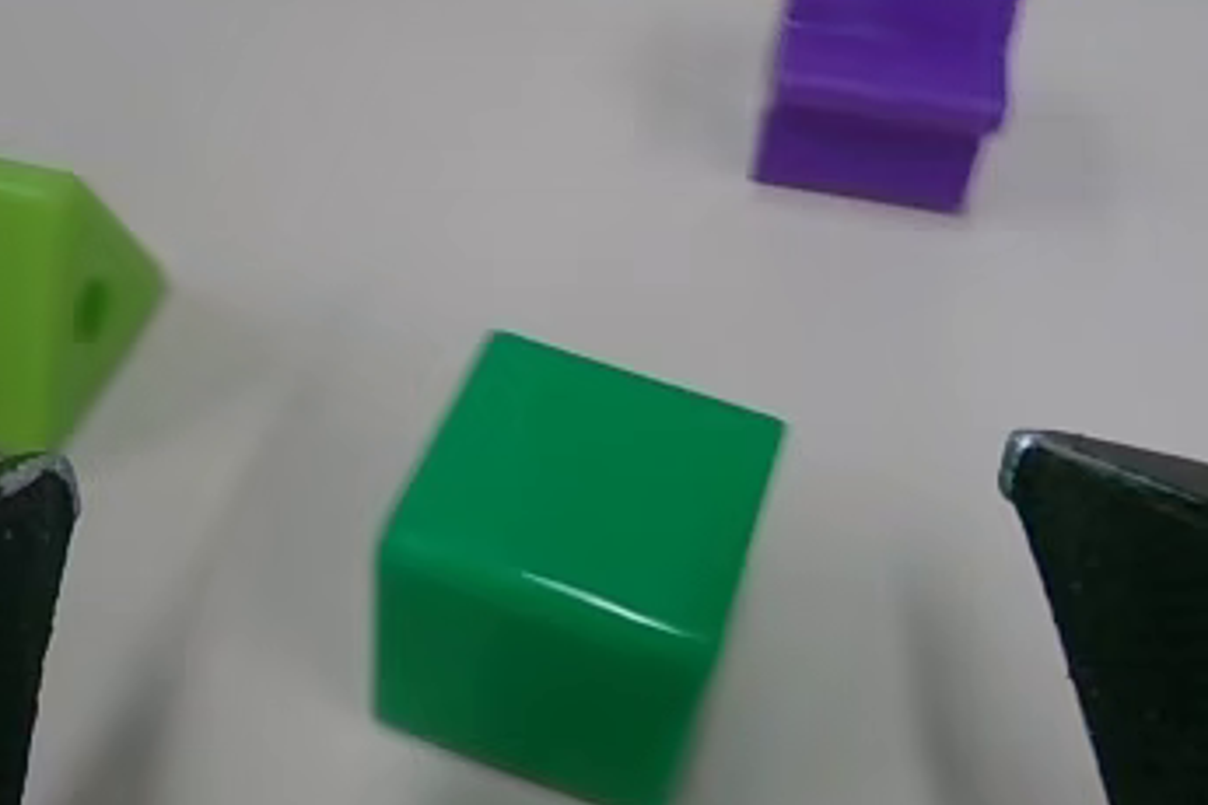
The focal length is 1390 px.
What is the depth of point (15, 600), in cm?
9.2
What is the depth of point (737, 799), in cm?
12.9
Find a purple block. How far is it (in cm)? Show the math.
Location: (887, 103)
Edges: (775, 54), (1007, 92)
Size in pixels = √((1007 − 775)² + (92 − 54)²) = 235 px
Real size ≈ 3.0 cm
Distance from the camera = focal length × real size ÷ size in pixels = 1390 × 3.0 ÷ 235 = 17.7 cm
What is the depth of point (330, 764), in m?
0.131
